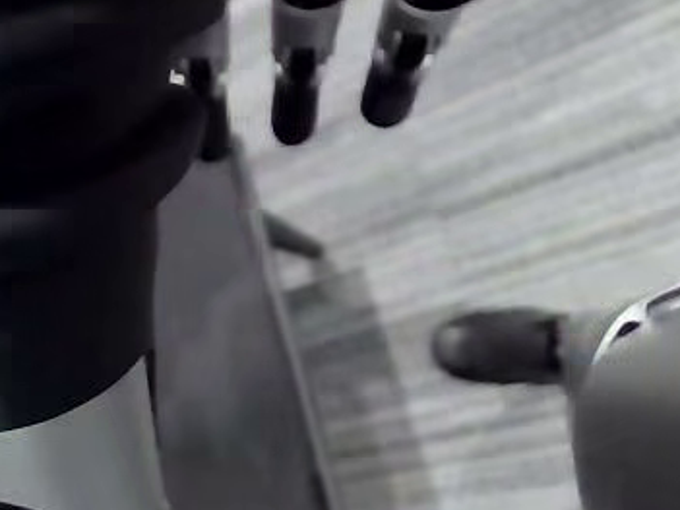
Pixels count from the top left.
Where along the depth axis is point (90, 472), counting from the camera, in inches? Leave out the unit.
2.9

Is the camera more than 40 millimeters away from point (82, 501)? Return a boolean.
true

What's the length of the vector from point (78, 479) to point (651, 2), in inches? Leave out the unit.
25.4

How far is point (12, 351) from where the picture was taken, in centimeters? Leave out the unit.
6.1

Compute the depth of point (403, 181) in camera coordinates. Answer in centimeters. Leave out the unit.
64.7

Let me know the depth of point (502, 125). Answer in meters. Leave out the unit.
0.613

